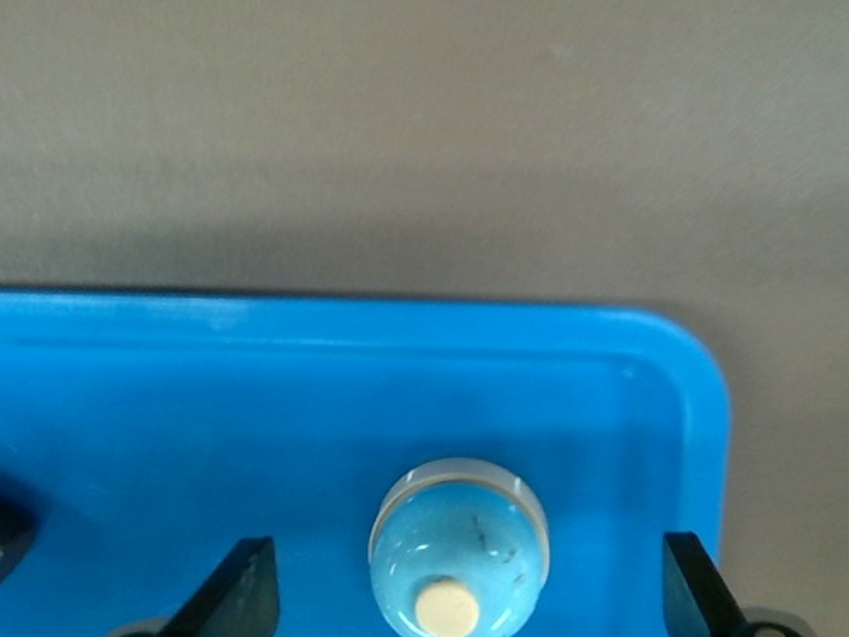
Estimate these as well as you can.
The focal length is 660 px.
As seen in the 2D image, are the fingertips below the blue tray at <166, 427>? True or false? True.
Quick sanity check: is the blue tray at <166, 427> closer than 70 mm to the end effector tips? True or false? False.
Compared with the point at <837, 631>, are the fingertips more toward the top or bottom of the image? Top.
